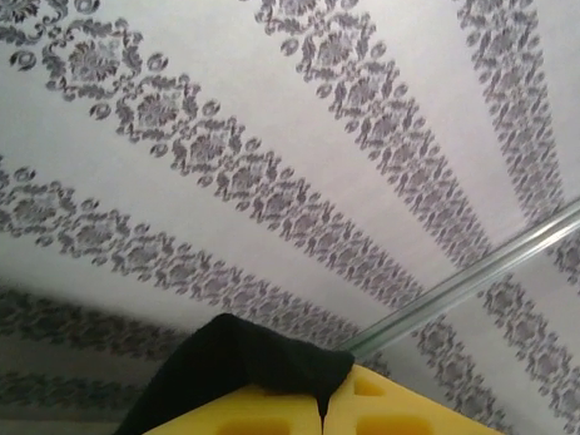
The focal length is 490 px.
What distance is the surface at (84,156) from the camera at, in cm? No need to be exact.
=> 39 cm.
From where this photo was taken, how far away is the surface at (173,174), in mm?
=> 436 mm.
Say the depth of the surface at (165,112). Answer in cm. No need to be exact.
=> 38 cm.
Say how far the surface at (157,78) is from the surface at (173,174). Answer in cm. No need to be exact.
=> 10 cm.
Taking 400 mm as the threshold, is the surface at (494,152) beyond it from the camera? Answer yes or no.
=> Yes.
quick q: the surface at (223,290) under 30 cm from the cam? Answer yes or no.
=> No.
